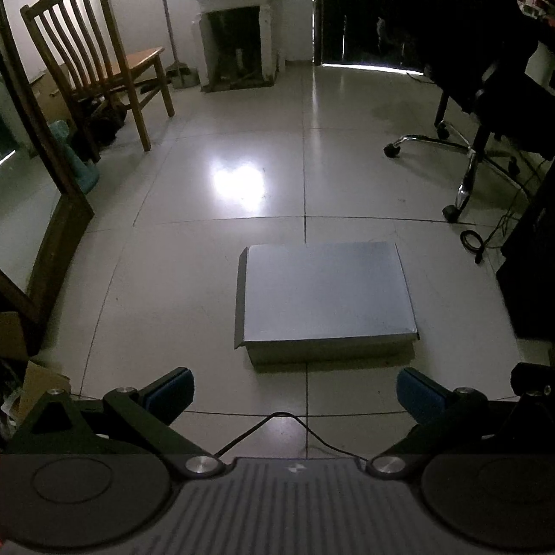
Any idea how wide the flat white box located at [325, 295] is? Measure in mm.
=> roughly 267 millimetres
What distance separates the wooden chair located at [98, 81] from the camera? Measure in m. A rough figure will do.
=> roughly 0.87 metres
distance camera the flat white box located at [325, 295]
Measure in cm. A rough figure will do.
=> roughly 64 centimetres
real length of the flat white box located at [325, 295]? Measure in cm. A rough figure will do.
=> roughly 38 centimetres
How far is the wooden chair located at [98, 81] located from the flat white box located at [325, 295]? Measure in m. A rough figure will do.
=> roughly 1.28 metres
